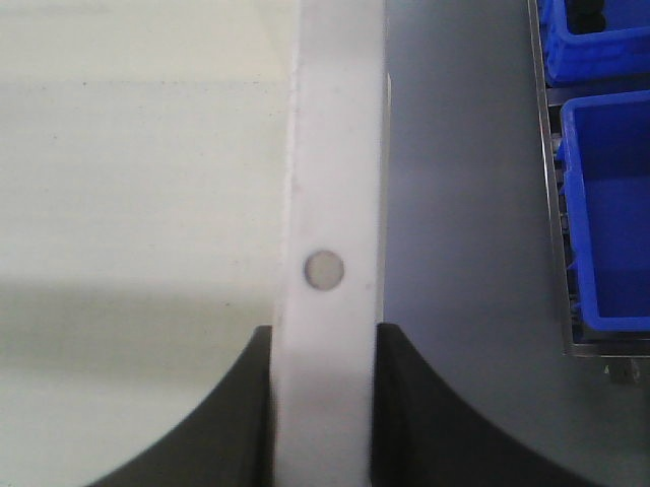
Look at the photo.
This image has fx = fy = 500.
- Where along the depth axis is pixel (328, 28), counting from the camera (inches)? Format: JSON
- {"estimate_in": 3.5}
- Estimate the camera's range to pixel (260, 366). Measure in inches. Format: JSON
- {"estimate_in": 3.8}
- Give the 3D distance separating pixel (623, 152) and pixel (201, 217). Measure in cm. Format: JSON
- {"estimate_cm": 80.0}
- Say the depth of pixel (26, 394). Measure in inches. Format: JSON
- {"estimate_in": 14.8}
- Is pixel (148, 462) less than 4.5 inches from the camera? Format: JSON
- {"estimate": true}
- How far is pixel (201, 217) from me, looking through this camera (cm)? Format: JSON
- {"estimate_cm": 40.3}
